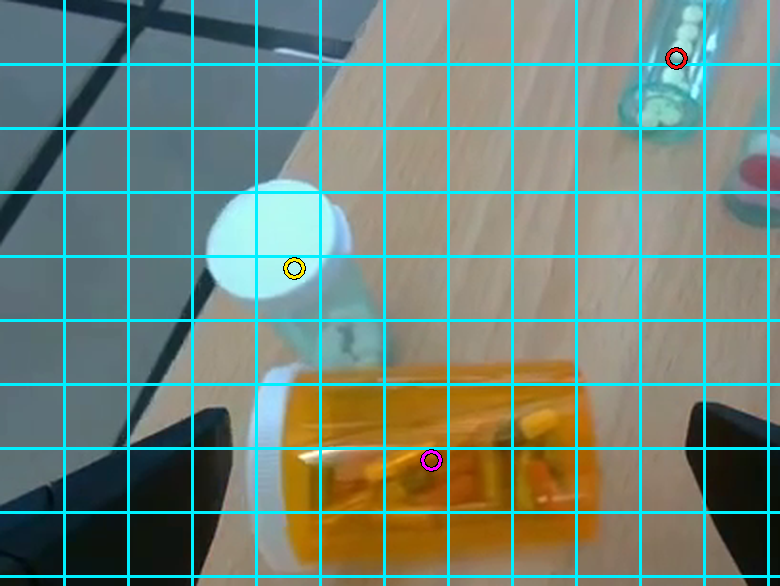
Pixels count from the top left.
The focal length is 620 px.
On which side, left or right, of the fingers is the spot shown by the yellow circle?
left
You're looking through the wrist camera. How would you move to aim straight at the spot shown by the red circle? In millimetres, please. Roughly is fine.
69 mm to the right, 68 mm up
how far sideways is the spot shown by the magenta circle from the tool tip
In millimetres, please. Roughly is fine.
4 mm to the left
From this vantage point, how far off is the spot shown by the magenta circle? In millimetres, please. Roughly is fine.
around 124 mm
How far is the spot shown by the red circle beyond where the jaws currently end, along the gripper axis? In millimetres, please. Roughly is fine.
around 99 mm
